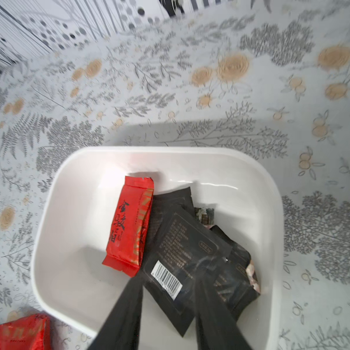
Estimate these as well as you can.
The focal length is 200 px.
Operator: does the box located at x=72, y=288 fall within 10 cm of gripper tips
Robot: no
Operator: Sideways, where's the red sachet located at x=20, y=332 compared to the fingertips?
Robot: Something like 19.3 cm to the left.
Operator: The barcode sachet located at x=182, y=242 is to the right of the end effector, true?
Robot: yes
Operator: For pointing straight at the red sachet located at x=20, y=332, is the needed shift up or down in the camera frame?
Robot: That's a move down.
